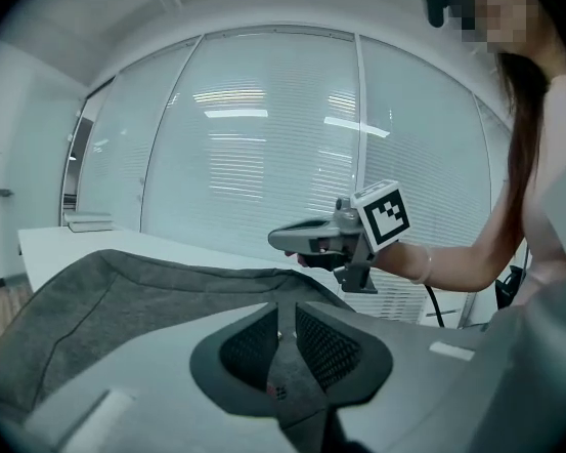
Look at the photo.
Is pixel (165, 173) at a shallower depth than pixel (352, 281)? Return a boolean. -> false
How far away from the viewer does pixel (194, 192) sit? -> The range from the camera to pixel (194, 192) is 68cm.
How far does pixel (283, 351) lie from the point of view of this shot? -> Relative to the camera, pixel (283, 351) sits at a depth of 16cm.
